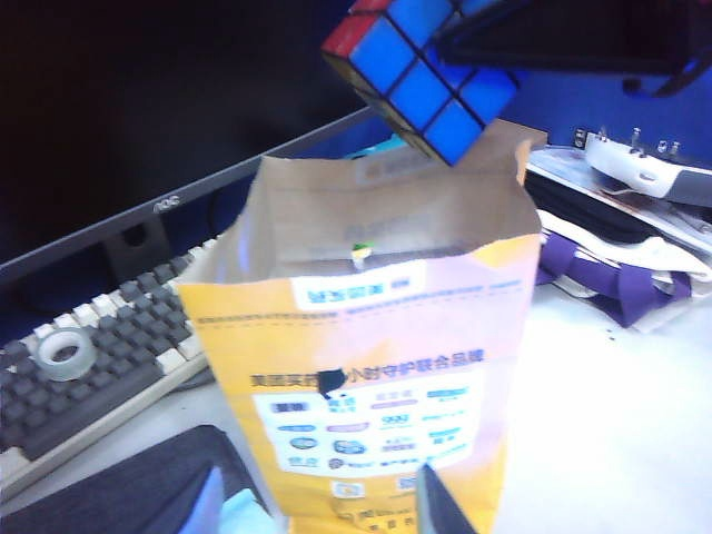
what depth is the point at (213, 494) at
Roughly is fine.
9 cm
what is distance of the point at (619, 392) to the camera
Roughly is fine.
48 cm
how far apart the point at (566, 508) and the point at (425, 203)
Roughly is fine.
28 cm
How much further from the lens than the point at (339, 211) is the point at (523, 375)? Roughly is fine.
21 cm
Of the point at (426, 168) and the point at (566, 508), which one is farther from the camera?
the point at (566, 508)
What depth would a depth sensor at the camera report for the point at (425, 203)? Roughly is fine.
29 cm
